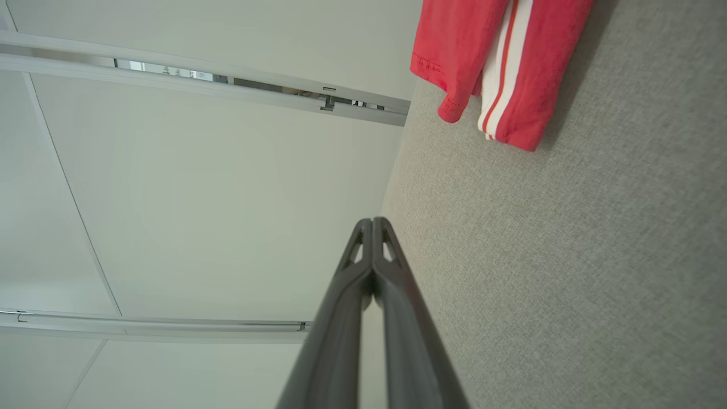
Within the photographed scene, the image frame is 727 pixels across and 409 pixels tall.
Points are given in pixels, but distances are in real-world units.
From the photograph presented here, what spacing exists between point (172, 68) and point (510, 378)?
2.864 feet

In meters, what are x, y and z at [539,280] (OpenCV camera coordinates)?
(0.114, 0.050, 0.179)

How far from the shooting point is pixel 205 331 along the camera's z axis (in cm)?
117.6

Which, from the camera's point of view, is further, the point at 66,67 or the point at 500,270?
the point at 66,67

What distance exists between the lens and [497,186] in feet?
0.716

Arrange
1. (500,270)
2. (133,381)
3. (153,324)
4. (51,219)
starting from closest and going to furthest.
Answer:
1. (500,270)
2. (51,219)
3. (133,381)
4. (153,324)

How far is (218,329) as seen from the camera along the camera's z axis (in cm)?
119.4

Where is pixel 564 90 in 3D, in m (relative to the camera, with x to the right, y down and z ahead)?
(0.124, -0.069, 0.169)

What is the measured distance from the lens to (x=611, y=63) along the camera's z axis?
0.142 m

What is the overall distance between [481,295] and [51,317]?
1.581m

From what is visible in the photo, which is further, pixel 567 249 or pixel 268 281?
pixel 268 281

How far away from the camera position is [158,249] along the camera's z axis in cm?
94.1

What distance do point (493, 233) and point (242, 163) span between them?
0.793 metres

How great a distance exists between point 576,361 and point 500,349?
0.058m

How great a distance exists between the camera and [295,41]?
0.708 metres

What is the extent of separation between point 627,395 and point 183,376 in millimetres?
1256

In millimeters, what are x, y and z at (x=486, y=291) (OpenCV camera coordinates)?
(98, 70, 221)

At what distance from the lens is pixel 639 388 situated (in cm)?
12.7

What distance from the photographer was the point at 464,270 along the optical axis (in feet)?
0.817

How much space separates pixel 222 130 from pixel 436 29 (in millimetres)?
706

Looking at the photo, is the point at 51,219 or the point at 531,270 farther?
the point at 51,219

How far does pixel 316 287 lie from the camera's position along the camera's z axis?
1200 mm

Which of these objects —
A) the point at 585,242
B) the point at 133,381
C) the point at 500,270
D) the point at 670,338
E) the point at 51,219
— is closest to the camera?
the point at 670,338
